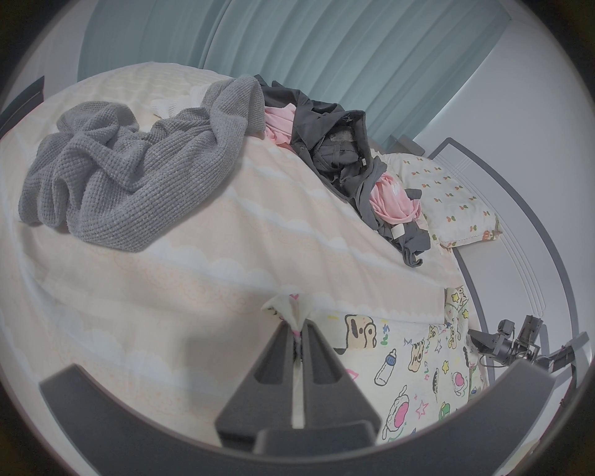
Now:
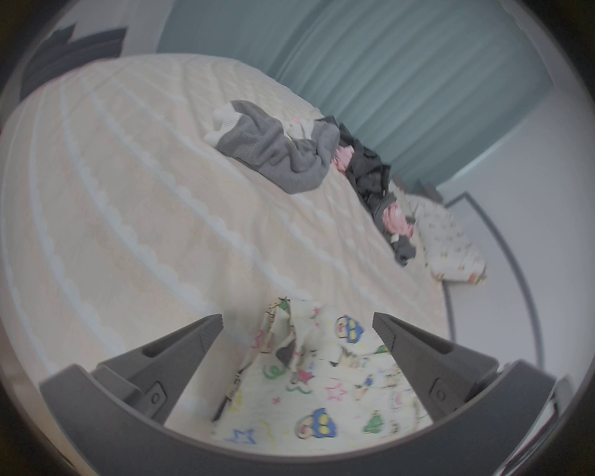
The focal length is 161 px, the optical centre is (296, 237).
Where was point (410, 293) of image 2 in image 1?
[434, 306]
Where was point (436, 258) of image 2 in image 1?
[443, 224]
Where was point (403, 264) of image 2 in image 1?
[417, 263]
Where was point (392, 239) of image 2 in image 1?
[395, 233]
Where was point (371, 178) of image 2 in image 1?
[336, 142]
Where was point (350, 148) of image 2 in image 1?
[291, 106]
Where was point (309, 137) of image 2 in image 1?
[196, 105]
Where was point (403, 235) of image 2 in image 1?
[410, 222]
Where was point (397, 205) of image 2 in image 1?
[390, 177]
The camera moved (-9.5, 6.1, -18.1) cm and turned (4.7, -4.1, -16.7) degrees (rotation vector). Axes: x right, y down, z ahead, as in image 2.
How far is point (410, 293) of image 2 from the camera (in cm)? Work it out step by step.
In image 1: (434, 306)
Lens distortion: too large to triangulate
Depth ≈ 38.1 cm
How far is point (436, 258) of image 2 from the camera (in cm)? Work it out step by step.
In image 1: (443, 224)
Lens distortion: too large to triangulate
Depth ≈ 60.1 cm
